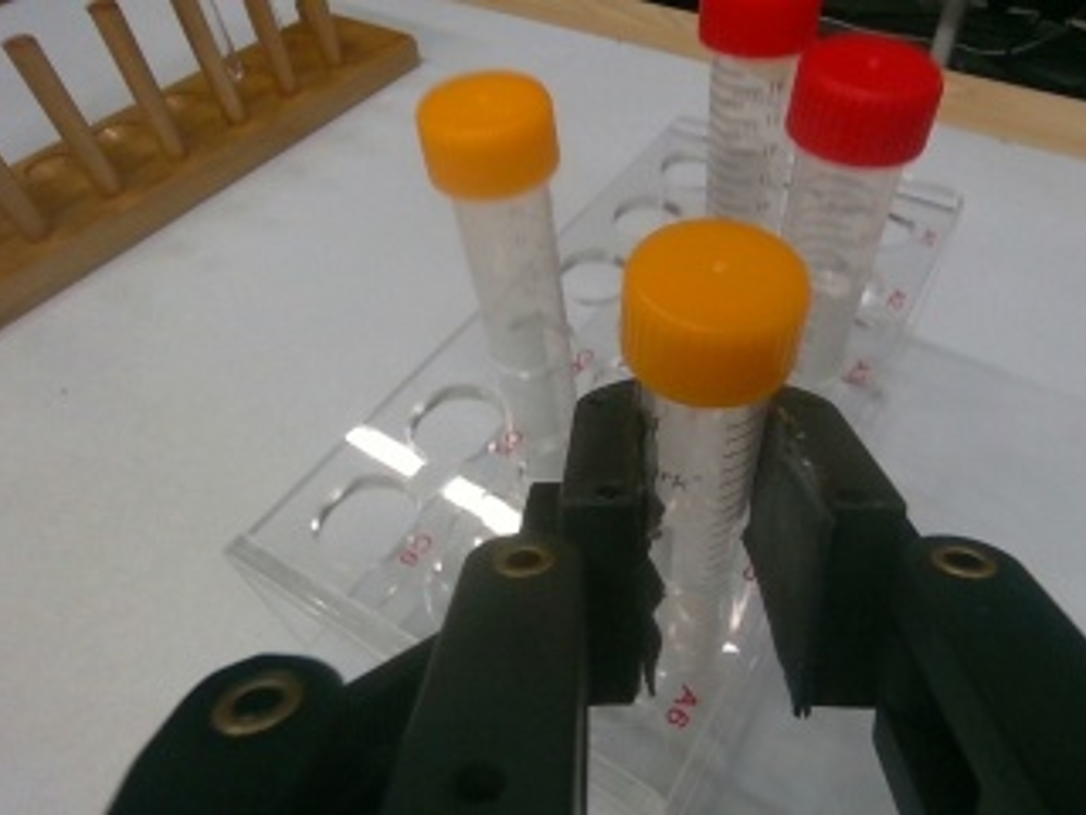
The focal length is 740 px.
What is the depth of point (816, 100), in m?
0.103
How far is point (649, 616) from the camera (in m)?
0.083
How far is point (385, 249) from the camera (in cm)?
28.2
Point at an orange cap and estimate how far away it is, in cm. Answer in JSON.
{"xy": [714, 276], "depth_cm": 6.6}
